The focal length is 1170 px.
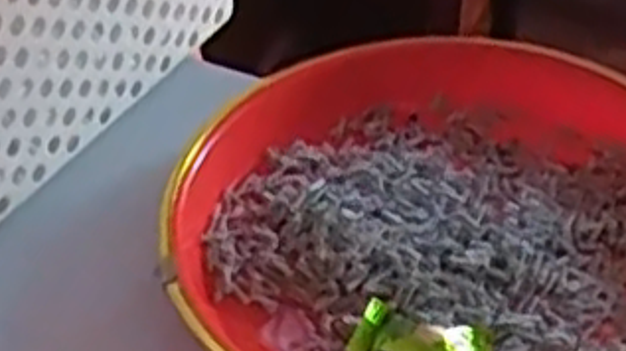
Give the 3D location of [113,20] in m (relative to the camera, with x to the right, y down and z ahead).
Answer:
(-0.085, -0.066, 0.500)

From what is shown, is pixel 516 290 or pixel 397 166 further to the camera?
pixel 397 166

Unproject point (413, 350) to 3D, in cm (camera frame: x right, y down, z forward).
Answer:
(3.5, 6.1, 41.0)

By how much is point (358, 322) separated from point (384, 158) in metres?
0.094

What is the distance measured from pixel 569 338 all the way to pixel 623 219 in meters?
0.068

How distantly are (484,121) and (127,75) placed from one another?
0.161 m

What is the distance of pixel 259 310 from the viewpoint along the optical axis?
44.5 cm

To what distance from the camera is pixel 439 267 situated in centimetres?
44.8

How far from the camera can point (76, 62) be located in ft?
1.593

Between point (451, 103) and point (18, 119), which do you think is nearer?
point (18, 119)

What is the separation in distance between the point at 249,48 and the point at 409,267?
1447 millimetres

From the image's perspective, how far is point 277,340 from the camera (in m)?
0.434

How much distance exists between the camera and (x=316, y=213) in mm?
473

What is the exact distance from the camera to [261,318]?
0.443 meters

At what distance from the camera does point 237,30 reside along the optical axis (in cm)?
188.1

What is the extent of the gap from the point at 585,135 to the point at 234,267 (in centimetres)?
16.9

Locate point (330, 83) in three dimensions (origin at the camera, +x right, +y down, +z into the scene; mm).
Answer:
(8, -42, 534)

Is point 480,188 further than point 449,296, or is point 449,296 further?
point 480,188

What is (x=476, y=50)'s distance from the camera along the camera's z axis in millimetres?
532

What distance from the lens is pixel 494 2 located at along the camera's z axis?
1.814m

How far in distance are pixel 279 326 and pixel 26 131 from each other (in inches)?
5.25
